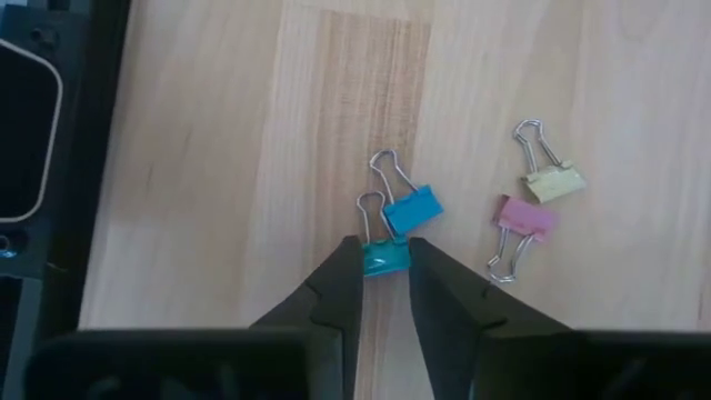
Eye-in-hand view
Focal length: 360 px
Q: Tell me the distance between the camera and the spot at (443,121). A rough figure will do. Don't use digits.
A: Four inches
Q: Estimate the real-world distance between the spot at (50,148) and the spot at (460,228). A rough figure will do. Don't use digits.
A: Four inches
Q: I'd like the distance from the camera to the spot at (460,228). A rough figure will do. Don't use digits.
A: Four inches
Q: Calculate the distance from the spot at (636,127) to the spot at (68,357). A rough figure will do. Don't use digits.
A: Five inches
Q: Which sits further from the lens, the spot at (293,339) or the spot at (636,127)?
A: The spot at (636,127)
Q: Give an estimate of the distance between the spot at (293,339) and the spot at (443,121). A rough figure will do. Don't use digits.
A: Three inches
